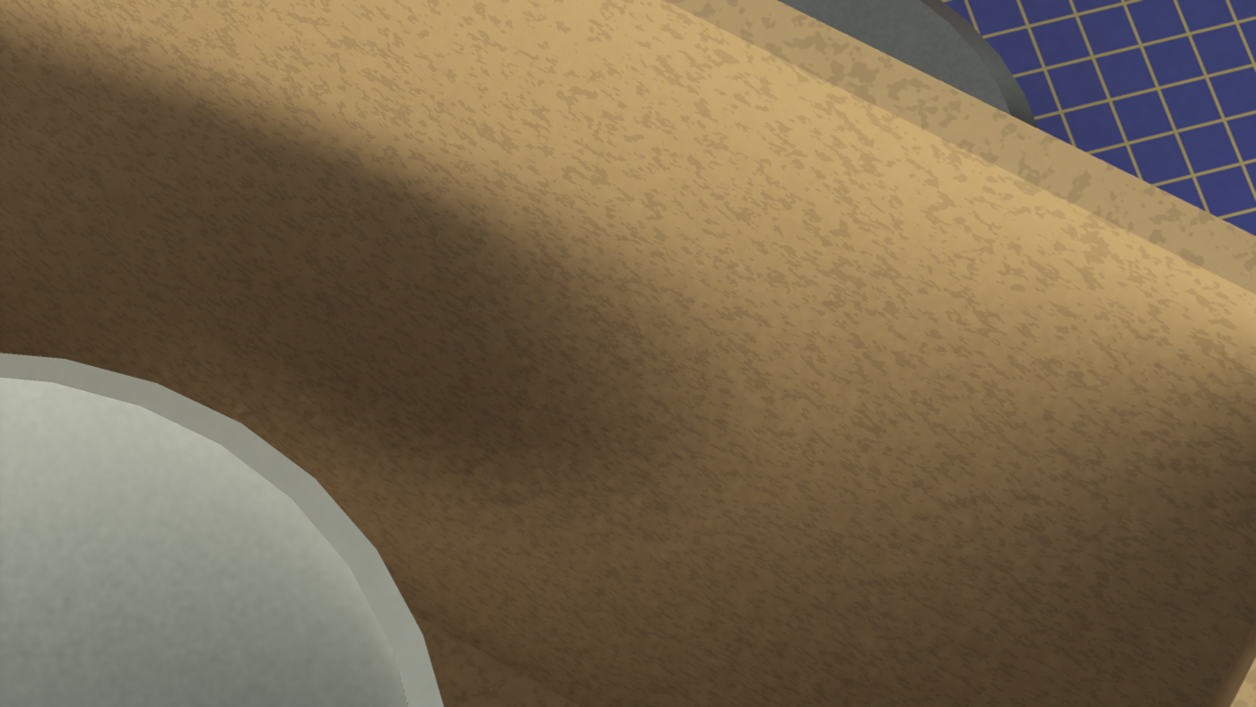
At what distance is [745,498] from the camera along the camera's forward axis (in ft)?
1.141

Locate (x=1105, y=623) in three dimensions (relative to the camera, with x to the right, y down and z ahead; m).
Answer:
(0.052, 0.029, 0.322)

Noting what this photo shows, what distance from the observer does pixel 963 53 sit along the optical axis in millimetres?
384

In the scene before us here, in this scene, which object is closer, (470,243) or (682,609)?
(470,243)

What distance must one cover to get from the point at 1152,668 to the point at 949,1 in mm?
212

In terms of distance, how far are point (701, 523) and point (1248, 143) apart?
0.591ft

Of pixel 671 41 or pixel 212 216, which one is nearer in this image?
pixel 671 41

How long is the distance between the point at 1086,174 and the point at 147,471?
0.105 m

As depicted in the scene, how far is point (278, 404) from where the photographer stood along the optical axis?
0.412 meters

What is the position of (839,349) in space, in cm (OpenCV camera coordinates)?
(2.1, 0.0, 30.0)

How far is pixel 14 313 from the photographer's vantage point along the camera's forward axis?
44.4 cm

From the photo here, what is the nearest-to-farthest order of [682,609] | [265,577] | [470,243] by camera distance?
[265,577] → [470,243] → [682,609]

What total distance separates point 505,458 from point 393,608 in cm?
10.8

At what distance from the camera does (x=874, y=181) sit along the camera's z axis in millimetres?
266

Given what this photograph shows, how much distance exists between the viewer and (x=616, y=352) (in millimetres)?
331

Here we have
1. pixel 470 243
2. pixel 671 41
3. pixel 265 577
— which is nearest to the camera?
pixel 671 41

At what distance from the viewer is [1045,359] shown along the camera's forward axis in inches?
10.92

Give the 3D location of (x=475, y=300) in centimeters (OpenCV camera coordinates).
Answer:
(-1.8, -0.6, 34.1)

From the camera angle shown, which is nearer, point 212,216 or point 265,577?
point 265,577

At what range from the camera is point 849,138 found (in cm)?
26.2

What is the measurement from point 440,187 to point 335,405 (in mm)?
86

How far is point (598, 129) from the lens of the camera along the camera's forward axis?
0.287 metres

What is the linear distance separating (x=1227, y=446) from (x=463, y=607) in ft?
0.638
